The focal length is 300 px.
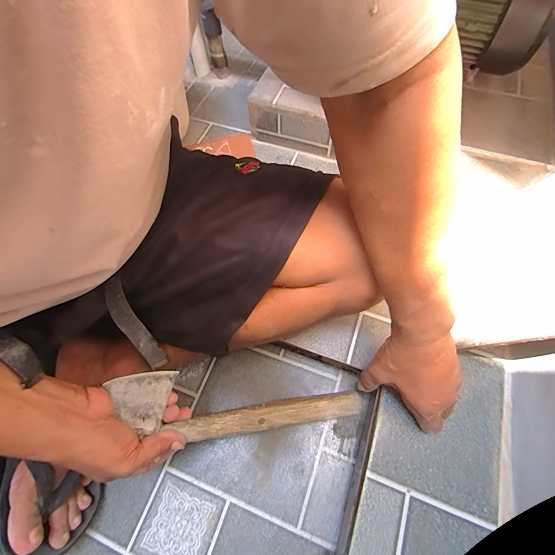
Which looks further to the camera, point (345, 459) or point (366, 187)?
point (345, 459)

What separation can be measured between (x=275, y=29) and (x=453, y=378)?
1.189 feet

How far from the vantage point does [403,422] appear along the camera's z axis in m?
0.387

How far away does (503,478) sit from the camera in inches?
14.21

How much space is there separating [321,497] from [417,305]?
0.301 meters

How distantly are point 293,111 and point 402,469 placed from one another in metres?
0.563

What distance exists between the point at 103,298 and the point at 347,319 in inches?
12.43

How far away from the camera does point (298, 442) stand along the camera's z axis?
436mm

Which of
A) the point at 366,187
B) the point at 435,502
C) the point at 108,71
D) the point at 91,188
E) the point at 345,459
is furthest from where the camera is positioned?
the point at 345,459

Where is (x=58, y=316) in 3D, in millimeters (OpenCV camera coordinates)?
(-230, 41, 317)

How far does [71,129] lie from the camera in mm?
137

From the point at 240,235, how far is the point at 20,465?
1.204 ft

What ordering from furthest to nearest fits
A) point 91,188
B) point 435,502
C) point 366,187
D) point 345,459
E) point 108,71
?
point 345,459 > point 435,502 > point 366,187 > point 91,188 > point 108,71

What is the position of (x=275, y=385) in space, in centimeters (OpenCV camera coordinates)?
(-0.3, 17.0, 47.5)

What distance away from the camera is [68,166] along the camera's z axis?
0.152 metres

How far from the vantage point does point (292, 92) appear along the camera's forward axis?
53.1cm

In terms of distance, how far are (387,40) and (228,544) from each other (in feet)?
1.758

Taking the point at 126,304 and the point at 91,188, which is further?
the point at 126,304

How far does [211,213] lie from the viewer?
12.59 inches

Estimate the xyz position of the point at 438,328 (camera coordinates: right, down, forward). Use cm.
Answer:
(16.2, 5.1, 30.3)

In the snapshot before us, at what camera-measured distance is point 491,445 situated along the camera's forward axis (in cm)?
37.7

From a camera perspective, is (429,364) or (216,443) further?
(216,443)

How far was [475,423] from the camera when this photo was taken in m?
0.388
